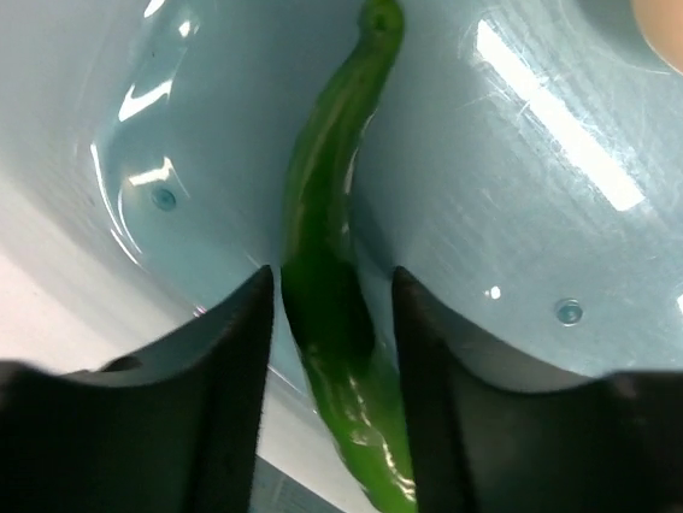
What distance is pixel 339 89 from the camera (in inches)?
5.13

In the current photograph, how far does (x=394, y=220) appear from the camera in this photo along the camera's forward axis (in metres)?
0.153

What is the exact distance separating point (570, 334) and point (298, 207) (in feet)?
0.332

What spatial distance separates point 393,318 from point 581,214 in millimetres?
66

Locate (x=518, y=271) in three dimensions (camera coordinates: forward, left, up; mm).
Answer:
(153, -57, -5)

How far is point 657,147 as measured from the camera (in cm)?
13.2

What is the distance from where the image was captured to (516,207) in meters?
0.145

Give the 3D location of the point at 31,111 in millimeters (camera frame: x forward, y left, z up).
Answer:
(153, 104, 49)

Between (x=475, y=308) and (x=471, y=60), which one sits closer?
(x=471, y=60)

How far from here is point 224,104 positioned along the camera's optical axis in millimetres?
144

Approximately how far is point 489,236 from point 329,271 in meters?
0.053

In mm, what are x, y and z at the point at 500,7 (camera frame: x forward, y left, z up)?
(123, -42, 66)

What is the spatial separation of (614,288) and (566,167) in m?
0.044

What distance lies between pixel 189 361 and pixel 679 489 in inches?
2.97

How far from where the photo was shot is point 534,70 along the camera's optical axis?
0.420 feet

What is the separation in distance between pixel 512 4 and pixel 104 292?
6.70 inches

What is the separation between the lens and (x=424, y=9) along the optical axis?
0.126m

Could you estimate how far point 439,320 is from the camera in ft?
0.399

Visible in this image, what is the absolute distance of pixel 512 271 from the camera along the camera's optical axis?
15.4 centimetres
